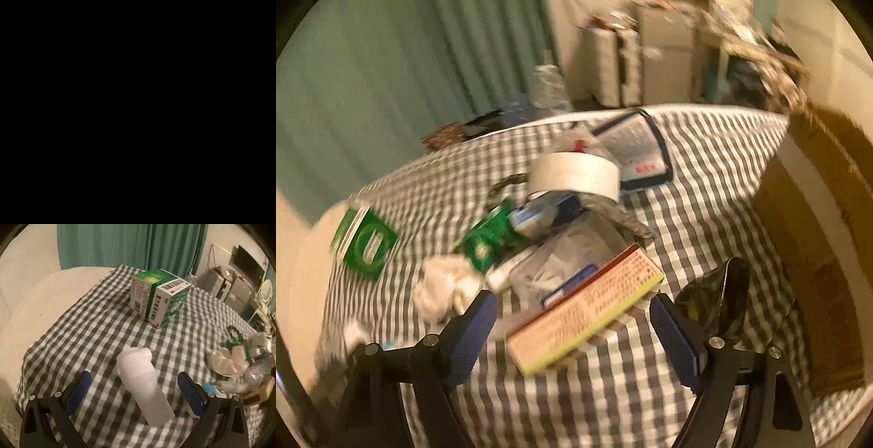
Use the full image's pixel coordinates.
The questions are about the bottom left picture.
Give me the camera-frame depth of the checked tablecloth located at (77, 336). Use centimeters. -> 16.4cm
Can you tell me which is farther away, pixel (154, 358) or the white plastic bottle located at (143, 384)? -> pixel (154, 358)
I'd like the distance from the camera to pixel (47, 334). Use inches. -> 6.2in
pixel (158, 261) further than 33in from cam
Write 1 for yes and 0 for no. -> 1
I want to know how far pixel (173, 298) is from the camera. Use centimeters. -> 13.2cm
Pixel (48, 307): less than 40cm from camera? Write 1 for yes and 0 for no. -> 1
